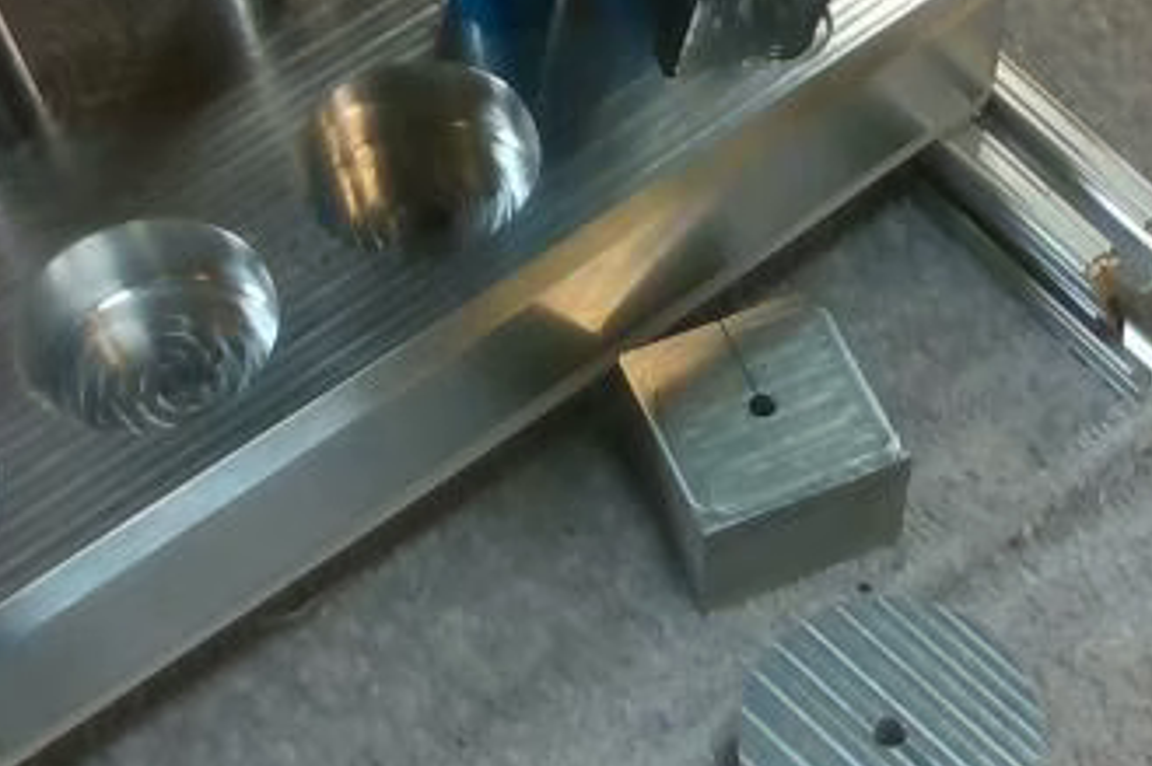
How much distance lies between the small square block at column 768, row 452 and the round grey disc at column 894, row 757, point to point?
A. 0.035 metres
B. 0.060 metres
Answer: B. 0.060 metres
